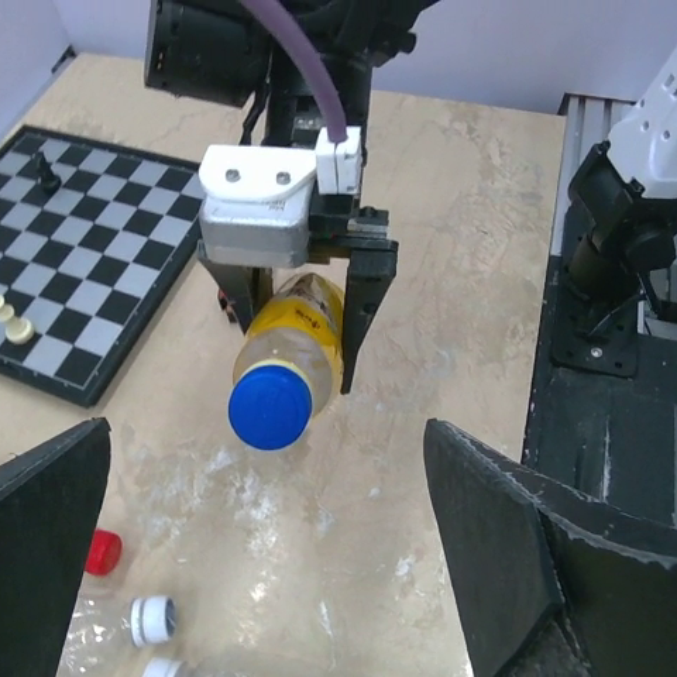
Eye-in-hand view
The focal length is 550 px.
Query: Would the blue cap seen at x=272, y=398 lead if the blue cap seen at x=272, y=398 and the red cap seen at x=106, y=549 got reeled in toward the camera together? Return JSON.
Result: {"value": "yes"}
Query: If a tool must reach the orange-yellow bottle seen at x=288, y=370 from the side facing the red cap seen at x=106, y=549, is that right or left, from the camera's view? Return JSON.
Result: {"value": "left"}
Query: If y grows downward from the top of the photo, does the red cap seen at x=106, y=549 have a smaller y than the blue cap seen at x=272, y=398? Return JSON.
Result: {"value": "no"}
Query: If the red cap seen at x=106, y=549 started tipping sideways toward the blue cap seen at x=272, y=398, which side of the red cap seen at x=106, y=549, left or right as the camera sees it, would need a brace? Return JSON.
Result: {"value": "right"}
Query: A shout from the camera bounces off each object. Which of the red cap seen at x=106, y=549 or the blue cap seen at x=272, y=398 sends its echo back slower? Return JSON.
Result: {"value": "the red cap"}
